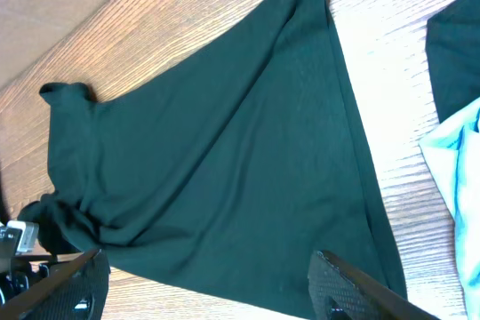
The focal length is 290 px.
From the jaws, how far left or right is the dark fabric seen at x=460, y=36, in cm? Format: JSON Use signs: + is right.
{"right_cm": 23.1}
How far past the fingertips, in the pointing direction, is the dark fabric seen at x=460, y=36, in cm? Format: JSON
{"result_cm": 21.6}
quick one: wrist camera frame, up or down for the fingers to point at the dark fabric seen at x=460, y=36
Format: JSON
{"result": "up"}
